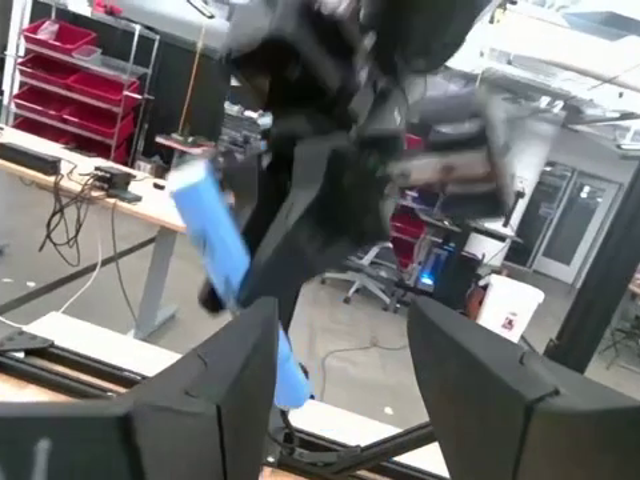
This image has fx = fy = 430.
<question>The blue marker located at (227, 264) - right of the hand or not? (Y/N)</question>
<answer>N.</answer>
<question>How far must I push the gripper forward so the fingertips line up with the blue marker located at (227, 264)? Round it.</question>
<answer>6 cm in the pointing direction.</answer>
